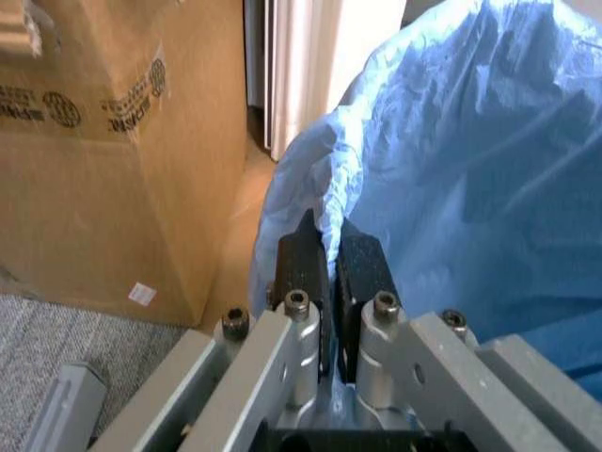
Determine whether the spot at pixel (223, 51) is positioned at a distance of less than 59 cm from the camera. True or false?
True.

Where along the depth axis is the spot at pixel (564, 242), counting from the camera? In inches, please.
7.4 in.

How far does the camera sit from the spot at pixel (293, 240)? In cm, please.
11.0 cm.

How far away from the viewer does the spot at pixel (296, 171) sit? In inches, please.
5.2 in.

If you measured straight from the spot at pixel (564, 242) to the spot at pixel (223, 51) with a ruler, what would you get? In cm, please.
41.9 cm.

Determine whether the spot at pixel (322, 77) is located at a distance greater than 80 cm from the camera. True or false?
False.

